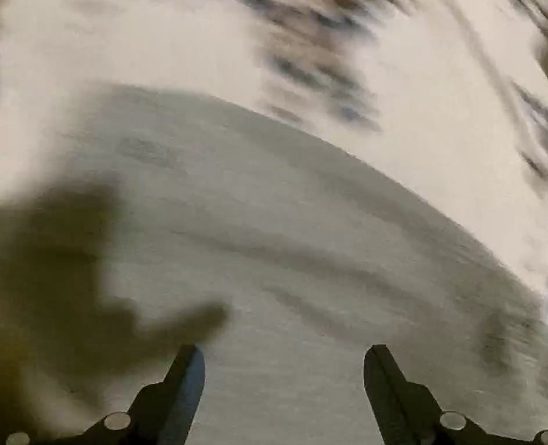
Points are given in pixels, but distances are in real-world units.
Measure how far pixel (x=68, y=153) and pixel (x=344, y=225) are from each other.
Somewhere around 18.4 centimetres.
Of pixel (x=478, y=167) and pixel (x=68, y=153), which is a longer way from the camera?
Probably pixel (x=478, y=167).
Any idea how far pixel (x=391, y=3) is from pixel (x=478, y=167)?
About 15.2 centimetres, straight-line.
Which object, pixel (x=289, y=337) or pixel (x=391, y=3), has more distance to the camera?
Pixel (x=391, y=3) lies farther out.
At what distance from the camera does pixel (x=349, y=186) appear?
I'd estimate 22.6 centimetres.
